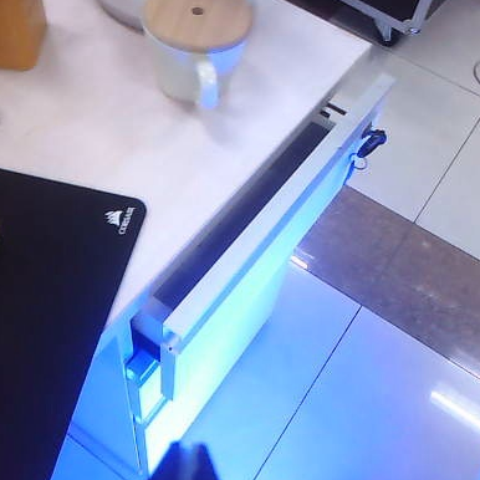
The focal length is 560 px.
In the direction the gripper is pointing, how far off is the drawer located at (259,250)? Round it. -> Roughly 0.37 metres.
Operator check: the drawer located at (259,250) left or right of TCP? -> I'd say right.
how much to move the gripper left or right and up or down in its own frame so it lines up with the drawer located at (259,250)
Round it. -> Move the gripper 0.02 metres to the right and 0.19 metres down.
